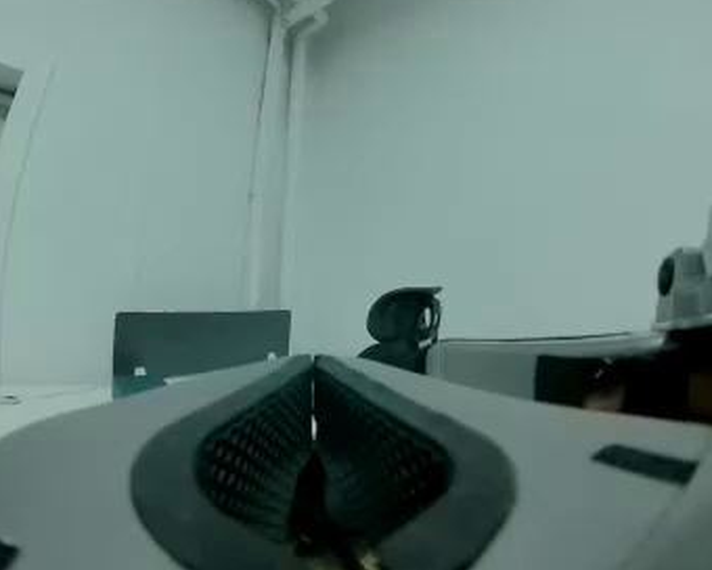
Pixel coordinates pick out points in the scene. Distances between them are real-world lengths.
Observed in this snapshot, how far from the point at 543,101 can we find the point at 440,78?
511mm

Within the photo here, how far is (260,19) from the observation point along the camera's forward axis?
141.2 cm

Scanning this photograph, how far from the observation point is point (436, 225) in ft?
4.633

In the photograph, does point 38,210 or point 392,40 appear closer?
point 38,210

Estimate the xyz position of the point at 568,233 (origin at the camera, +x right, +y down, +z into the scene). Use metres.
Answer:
(0.841, -0.164, 1.145)

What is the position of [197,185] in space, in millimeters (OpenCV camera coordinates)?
(-695, -417, 1230)

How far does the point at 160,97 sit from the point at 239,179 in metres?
0.542

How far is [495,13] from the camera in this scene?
1.171 metres

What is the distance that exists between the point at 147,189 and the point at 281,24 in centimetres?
134.9

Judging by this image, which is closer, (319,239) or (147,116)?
(147,116)

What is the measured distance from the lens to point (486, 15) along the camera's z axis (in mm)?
1192

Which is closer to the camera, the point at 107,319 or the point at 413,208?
the point at 107,319

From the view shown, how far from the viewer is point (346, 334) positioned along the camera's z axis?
1.650 m

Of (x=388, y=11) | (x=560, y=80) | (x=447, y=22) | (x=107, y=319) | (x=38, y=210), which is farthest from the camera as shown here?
(x=388, y=11)

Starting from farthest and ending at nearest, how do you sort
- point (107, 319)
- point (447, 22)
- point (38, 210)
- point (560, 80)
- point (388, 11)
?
point (388, 11)
point (447, 22)
point (560, 80)
point (107, 319)
point (38, 210)

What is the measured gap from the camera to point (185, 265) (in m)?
1.219

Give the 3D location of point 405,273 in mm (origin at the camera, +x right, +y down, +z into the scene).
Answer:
(229, -50, 1493)

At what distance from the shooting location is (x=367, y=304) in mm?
1592

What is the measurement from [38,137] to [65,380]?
2.786 ft

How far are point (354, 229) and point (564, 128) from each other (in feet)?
3.530

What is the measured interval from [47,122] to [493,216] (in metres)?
1.767

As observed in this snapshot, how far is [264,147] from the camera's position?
1462 mm

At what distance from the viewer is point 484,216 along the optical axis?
1305mm
